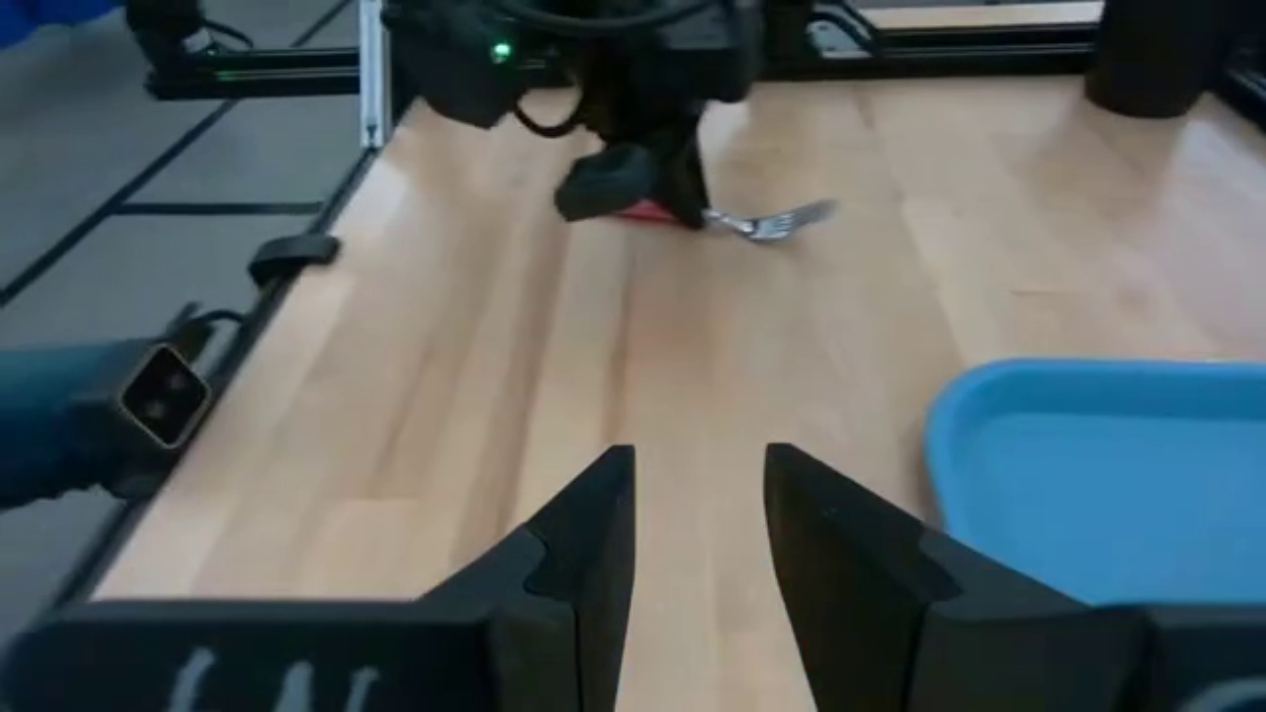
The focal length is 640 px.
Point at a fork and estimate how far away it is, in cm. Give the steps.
Location: (772, 228)
Edges: (719, 226), (826, 219)
Span in pixels = √((826 − 719)² + (226 − 219)²) = 107 px
Physical span ≈ 7.3 cm
Distance = focal length × physical span / span in pixels = 640 × 7.3 / 107 = 43.7 cm
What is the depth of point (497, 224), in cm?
45.6
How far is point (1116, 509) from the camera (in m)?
0.279
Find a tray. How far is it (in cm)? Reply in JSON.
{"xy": [1096, 455], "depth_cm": 29.8}
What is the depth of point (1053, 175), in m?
0.460
